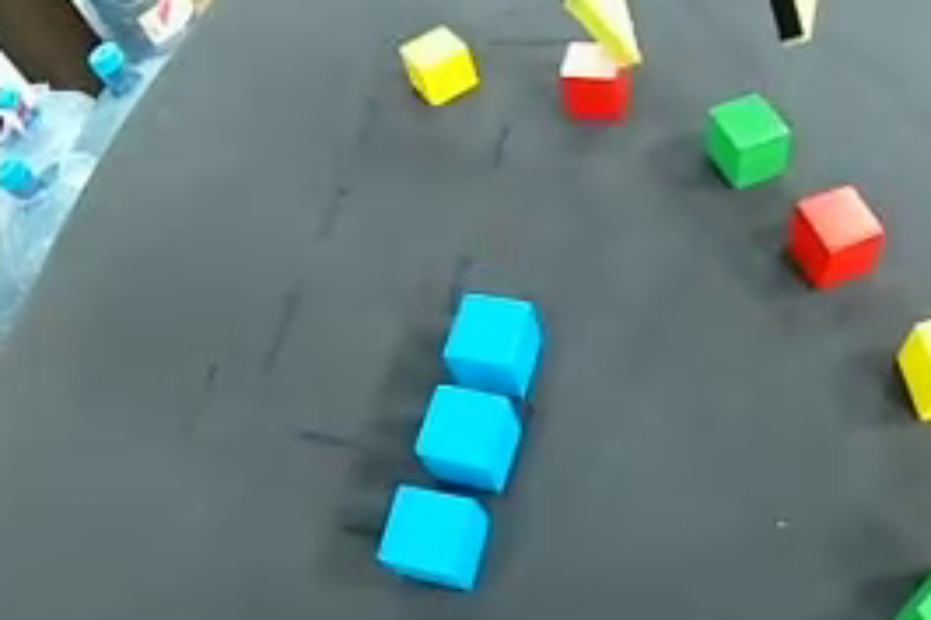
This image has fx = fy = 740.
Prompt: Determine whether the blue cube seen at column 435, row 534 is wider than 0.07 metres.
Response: No.

